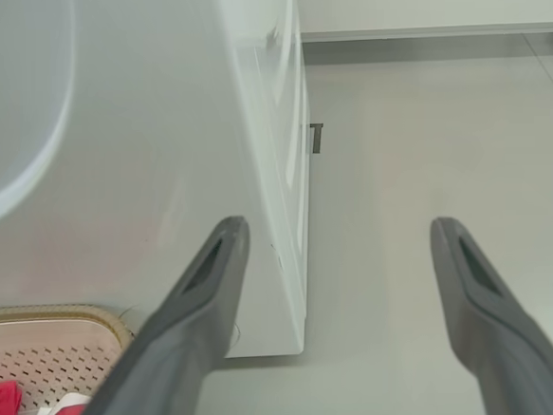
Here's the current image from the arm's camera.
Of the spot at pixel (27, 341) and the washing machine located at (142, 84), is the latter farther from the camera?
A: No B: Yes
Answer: A
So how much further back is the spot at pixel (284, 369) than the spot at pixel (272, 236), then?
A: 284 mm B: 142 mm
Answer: B
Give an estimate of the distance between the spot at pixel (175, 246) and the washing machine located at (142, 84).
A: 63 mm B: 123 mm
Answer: B
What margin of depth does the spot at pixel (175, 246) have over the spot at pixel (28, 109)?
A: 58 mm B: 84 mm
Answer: A
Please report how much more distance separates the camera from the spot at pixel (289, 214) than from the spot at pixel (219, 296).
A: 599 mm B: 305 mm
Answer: B
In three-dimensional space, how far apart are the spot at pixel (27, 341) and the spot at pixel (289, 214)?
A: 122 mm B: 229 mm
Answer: B
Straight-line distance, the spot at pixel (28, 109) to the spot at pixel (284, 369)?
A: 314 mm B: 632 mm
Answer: A
